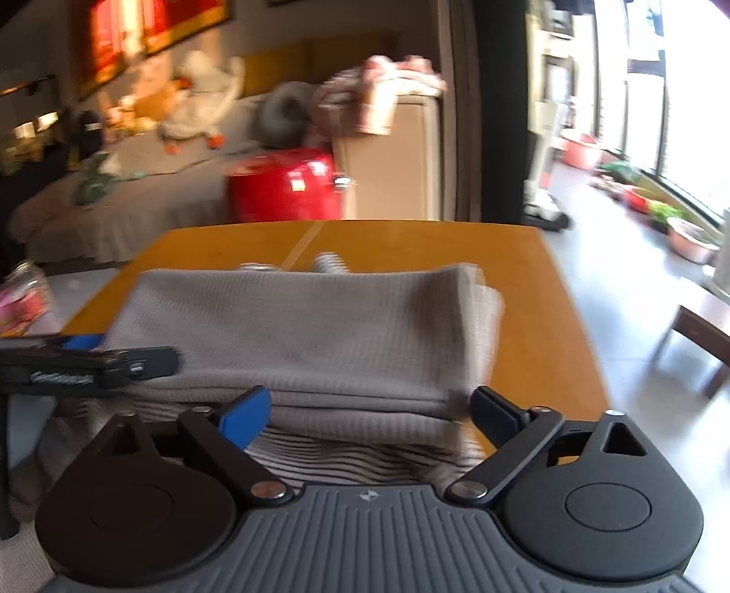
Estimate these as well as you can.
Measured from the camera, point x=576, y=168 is 102 inches away.
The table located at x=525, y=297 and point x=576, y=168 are 128 inches apart.
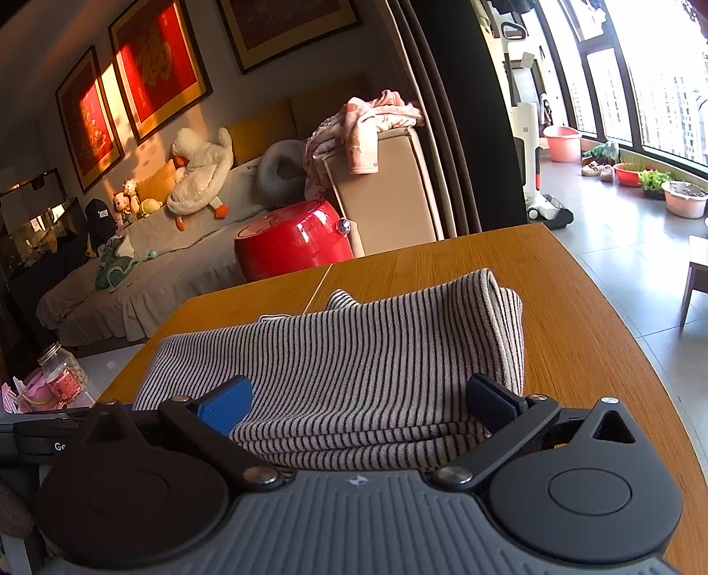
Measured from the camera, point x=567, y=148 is 98 inches away.
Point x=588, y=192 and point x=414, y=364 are 93 inches apart.
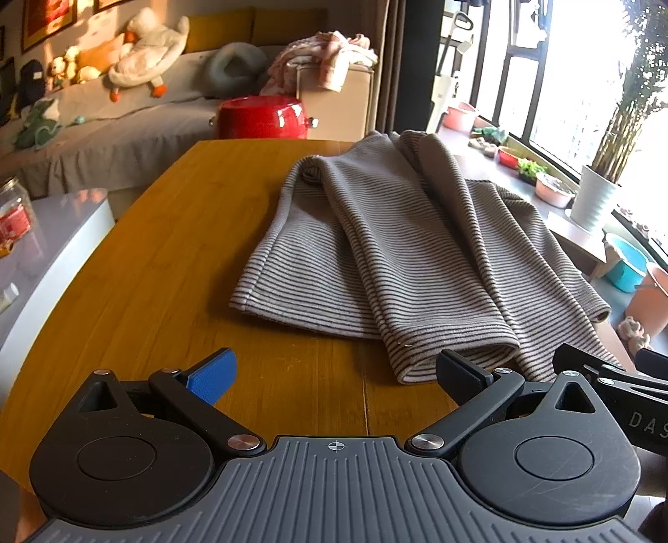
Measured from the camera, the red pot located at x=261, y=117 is 27 inches away.
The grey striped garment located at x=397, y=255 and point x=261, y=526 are 9 inches apart.
